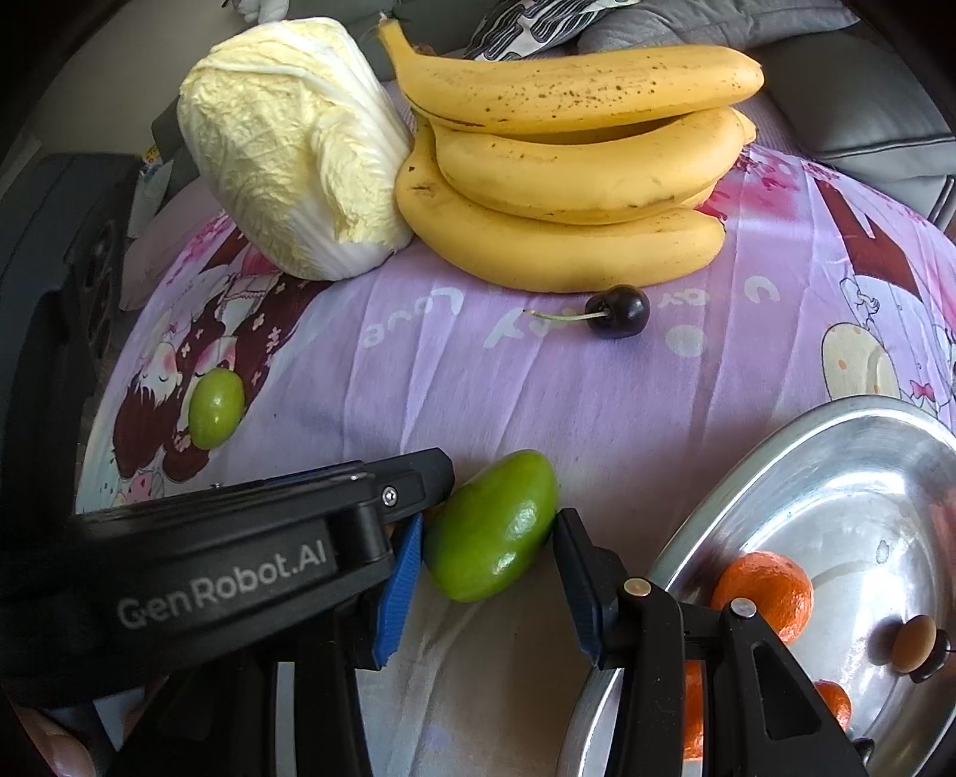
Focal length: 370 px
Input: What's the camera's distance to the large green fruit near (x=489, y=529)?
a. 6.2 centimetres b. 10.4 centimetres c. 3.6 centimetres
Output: b.
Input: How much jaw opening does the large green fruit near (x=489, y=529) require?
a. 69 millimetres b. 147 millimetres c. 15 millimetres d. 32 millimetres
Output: d.
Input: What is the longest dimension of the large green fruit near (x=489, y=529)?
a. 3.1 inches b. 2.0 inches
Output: b.
